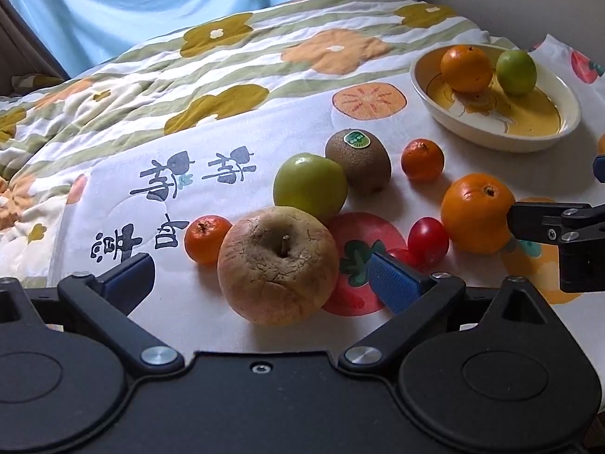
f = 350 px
**Question:** For a two-finger grasp, how wide is the big wrinkled brownish apple near <279, 260>? Roughly is fine. Don't use digits.
**Answer:** Sixty-seven millimetres.

**Question:** What is the distance between the camera and the big wrinkled brownish apple near <279, 260>? Roughly is fine. Don't use digits.
**Answer:** One hundred seventy-nine millimetres.

